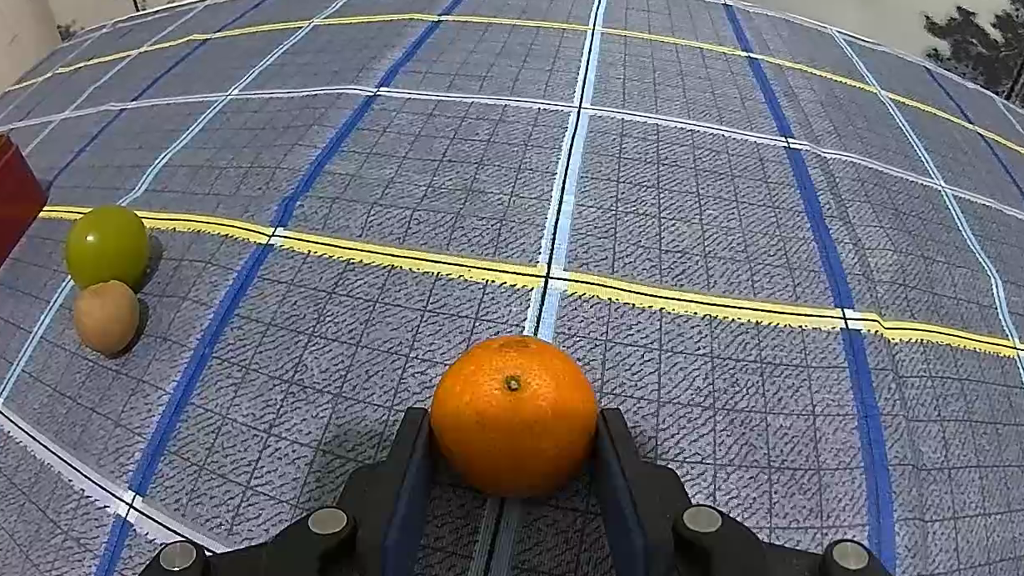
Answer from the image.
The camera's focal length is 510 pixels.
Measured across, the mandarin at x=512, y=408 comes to 3.7 centimetres.
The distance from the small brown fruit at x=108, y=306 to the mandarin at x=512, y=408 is 13.8 centimetres.
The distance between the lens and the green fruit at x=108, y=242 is 14.3 centimetres.
